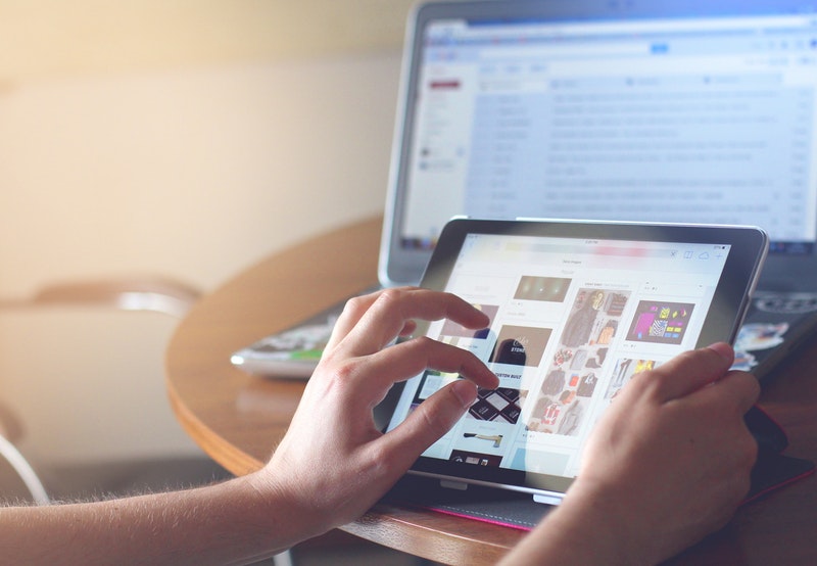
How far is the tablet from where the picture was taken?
30.1 in

